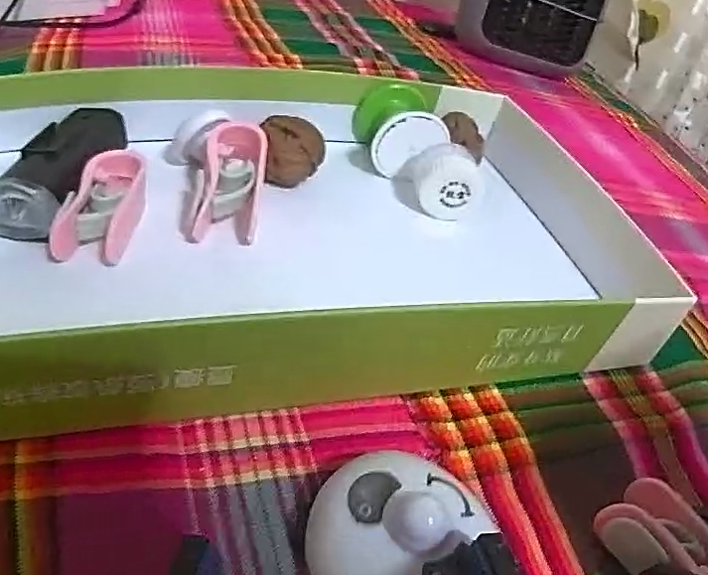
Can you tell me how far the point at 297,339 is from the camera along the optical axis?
13.9 centimetres

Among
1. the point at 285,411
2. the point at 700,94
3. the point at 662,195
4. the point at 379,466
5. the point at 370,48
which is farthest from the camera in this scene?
the point at 700,94

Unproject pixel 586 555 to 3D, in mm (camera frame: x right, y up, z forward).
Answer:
(64, -70, 145)

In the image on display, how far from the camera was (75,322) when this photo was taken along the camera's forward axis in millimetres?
162

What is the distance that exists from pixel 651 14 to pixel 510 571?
773 millimetres

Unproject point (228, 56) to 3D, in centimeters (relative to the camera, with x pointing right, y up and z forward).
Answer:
(-7.2, 13.9, 34.0)

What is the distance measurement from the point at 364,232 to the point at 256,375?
9.8 cm

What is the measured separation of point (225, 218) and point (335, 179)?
5.6 cm

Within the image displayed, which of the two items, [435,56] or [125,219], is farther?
[435,56]

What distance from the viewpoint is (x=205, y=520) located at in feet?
0.422

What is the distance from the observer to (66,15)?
360 mm

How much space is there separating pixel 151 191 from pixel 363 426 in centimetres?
12.1

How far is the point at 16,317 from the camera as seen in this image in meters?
0.158

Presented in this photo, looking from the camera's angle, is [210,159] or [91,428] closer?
[91,428]

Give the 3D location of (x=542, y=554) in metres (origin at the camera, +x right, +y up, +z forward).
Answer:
(0.050, -0.068, 0.142)

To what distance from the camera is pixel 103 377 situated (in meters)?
0.126

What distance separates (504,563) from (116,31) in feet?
1.222

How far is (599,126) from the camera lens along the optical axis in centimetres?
41.7

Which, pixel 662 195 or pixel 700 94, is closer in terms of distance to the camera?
pixel 662 195

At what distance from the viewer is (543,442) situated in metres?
0.170

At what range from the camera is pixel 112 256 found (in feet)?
0.590

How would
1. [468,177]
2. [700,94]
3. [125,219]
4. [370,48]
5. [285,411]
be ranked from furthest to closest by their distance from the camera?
[700,94]
[370,48]
[468,177]
[125,219]
[285,411]

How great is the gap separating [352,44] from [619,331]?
11.92 inches
